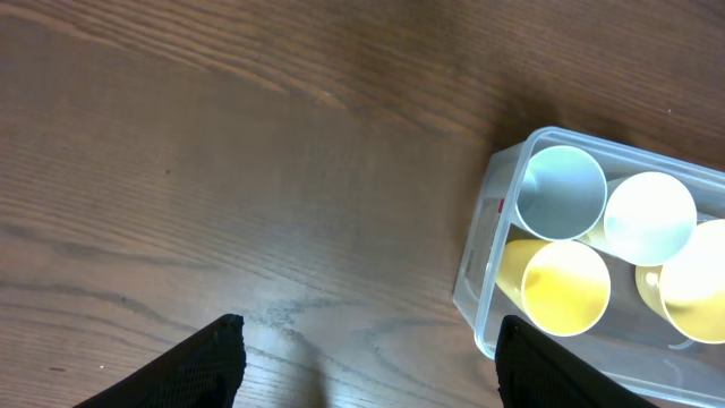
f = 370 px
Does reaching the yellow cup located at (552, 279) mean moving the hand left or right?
right

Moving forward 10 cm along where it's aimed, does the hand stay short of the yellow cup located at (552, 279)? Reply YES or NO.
YES

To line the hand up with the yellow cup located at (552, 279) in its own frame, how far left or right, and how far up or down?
16.6 cm to the right and 13.0 cm down

